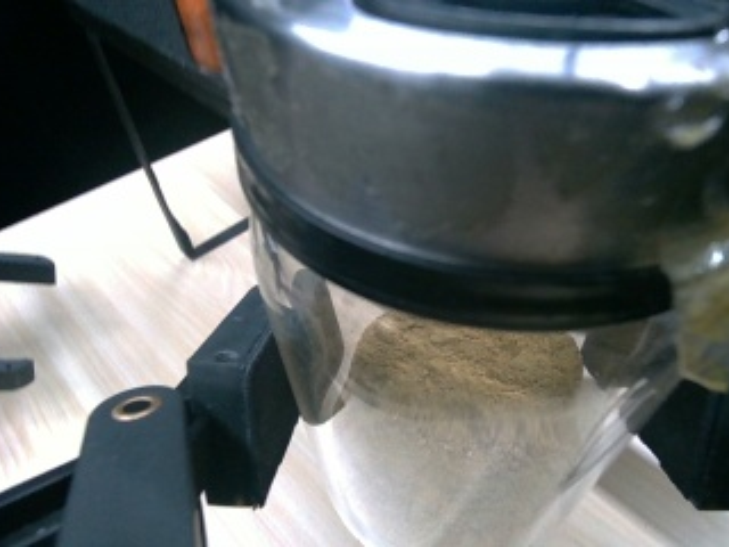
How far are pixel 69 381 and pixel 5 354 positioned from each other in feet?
0.221

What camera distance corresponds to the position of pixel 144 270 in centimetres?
50.0

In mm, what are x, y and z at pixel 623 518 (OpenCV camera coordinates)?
(166, 157, 301)

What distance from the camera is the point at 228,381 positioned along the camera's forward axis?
71 millimetres

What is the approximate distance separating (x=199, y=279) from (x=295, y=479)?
0.232 metres

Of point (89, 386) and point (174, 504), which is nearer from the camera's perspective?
point (174, 504)

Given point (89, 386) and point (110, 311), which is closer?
point (89, 386)

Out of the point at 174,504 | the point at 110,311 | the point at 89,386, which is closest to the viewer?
the point at 174,504

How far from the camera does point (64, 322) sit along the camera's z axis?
46.1 cm

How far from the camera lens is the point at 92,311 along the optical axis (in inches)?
18.44

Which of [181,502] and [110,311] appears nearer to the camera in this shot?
[181,502]

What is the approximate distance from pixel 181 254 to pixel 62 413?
0.177 meters

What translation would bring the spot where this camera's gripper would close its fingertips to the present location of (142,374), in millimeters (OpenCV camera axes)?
(-196, 75, 303)

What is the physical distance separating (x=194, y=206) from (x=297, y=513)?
0.360 meters

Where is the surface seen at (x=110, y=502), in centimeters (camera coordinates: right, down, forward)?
(-2.6, 2.4, 5.4)

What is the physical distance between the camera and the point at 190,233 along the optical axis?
0.524 m

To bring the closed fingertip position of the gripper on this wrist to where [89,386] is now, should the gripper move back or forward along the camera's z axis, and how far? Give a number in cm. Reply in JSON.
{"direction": "forward", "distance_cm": 30.0}

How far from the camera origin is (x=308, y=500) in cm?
31.8

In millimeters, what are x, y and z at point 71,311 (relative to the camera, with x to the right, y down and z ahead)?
(-262, 34, 470)

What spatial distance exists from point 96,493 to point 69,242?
55.3cm

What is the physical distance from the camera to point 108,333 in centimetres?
44.7

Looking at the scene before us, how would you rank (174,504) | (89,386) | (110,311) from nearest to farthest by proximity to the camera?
(174,504) → (89,386) → (110,311)

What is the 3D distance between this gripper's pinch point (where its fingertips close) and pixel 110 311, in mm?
434

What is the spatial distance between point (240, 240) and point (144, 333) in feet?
0.423

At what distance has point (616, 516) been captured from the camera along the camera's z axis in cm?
30.2

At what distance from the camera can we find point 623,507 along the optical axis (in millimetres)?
304
